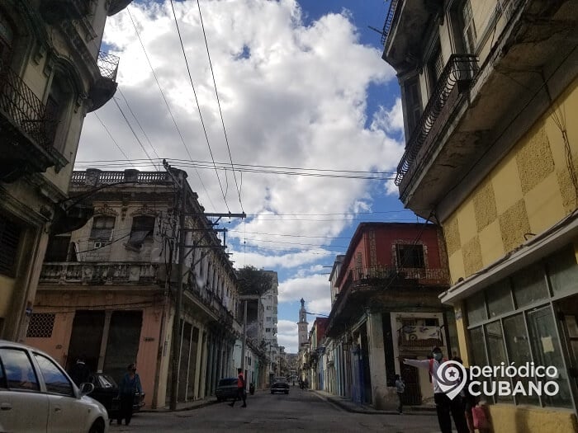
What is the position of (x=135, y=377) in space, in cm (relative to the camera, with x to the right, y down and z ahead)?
(-423, 445, 1205)

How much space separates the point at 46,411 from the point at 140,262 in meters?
16.2

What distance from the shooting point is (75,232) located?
69.7 ft

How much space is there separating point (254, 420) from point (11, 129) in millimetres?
10304

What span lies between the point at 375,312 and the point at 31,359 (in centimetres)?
1824

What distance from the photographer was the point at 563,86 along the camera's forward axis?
589cm

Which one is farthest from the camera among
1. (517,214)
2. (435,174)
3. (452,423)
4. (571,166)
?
(452,423)

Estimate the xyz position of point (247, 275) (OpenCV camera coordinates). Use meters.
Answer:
(-5.61, 7.99, 58.59)

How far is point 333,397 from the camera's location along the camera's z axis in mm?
35156

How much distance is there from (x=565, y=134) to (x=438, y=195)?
4.36 m

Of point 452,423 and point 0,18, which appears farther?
point 452,423

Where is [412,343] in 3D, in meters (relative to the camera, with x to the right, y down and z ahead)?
(5.82, 6.00, 20.56)

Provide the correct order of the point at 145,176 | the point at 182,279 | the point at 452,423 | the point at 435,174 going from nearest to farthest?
the point at 435,174
the point at 452,423
the point at 182,279
the point at 145,176

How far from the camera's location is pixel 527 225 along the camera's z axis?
6.91 metres

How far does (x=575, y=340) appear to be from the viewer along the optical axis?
6133 millimetres

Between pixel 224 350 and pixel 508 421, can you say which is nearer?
pixel 508 421

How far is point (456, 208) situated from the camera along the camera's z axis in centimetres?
974

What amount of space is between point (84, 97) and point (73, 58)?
3.89 feet

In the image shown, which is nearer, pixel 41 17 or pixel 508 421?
pixel 508 421

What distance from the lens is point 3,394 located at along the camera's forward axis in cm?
383

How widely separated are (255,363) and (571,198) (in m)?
57.6

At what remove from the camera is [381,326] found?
20938 mm

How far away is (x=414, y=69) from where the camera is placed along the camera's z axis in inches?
448
